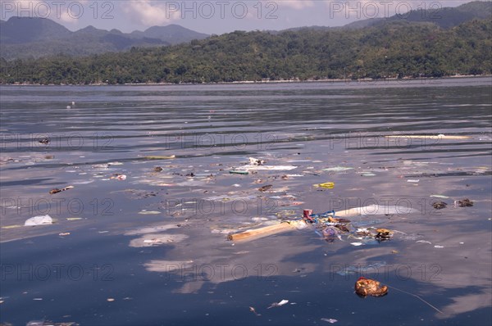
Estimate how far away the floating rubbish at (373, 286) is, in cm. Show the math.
Edge pixels: (354, 284), (387, 292)
Real span ~ 32.6 cm
Span in pixels = sqrt((387 - 354)**2 + (292 - 284)**2) = 34 px
Focal length ~ 670 px
Depth = focal length * real span / span in pixels = 670 * 32.6 / 34 = 642.4 cm
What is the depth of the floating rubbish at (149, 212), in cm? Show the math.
Edge pixels: (138, 212), (160, 212)
Real span ~ 33.3 cm
Span in pixels = 160 - 138 = 22 px
Depth = focal length * real span / span in pixels = 670 * 33.3 / 22 = 1014.1 cm
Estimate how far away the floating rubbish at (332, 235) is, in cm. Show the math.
Edge pixels: (322, 234), (340, 234)
Real span ~ 23.1 cm
Span in pixels = 340 - 322 = 18 px
Depth = focal length * real span / span in pixels = 670 * 23.1 / 18 = 859.8 cm
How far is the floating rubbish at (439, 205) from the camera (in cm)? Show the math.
Edge pixels: (431, 205), (447, 205)
Real span ~ 23.2 cm
Span in pixels = 447 - 431 = 16 px
Depth = focal length * real span / span in pixels = 670 * 23.2 / 16 = 971.5 cm
